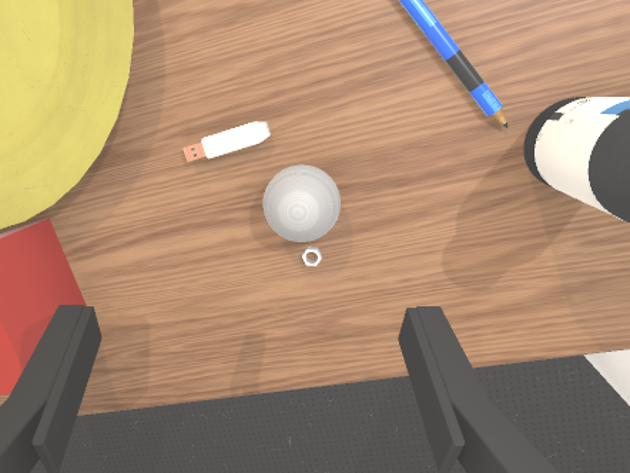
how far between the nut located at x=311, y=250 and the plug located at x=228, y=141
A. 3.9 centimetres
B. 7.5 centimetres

B. 7.5 centimetres

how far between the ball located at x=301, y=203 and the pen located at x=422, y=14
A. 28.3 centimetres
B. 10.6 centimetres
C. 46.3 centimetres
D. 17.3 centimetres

B. 10.6 centimetres

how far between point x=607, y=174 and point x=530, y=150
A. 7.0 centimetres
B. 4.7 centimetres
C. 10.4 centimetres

A. 7.0 centimetres

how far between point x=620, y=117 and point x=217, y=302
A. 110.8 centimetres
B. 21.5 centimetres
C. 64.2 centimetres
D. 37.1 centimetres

B. 21.5 centimetres

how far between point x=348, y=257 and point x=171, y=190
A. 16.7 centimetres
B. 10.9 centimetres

B. 10.9 centimetres

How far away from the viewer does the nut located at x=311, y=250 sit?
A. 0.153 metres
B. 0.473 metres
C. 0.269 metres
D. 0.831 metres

C. 0.269 metres

